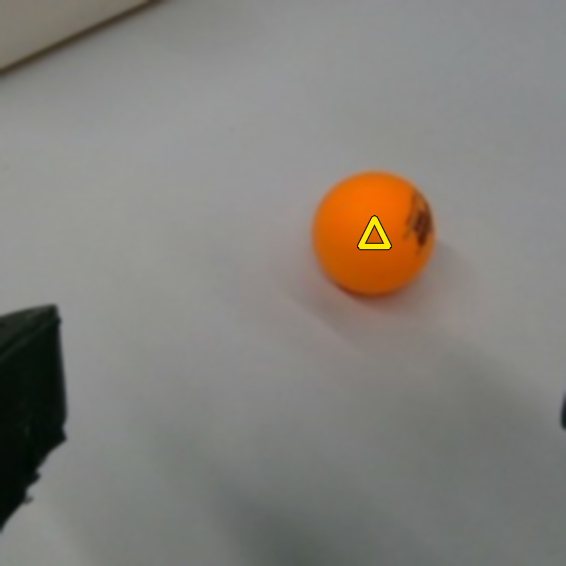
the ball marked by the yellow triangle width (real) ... 3.8 centimetres
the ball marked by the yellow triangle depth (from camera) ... 15.7 centimetres
